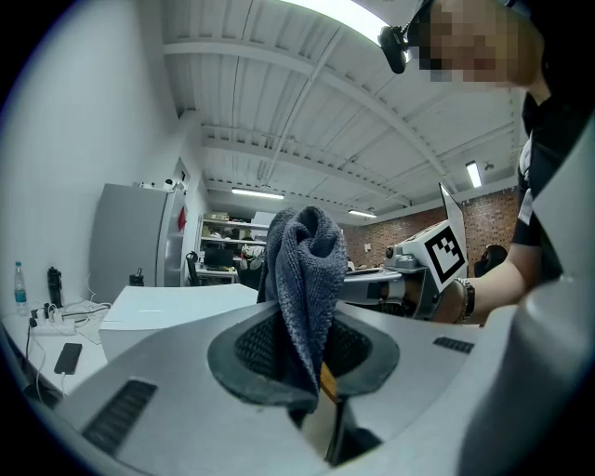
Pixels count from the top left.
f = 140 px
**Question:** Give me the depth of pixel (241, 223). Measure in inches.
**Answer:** I'd say 127 inches.

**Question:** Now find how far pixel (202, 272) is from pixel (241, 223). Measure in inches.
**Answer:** It's about 56 inches.

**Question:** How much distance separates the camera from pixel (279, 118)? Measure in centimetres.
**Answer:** About 159 centimetres from the camera.

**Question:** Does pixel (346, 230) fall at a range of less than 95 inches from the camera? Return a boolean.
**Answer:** False

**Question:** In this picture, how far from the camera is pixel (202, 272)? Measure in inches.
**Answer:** Its depth is about 91 inches.

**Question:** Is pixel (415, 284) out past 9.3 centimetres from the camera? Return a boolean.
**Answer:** True

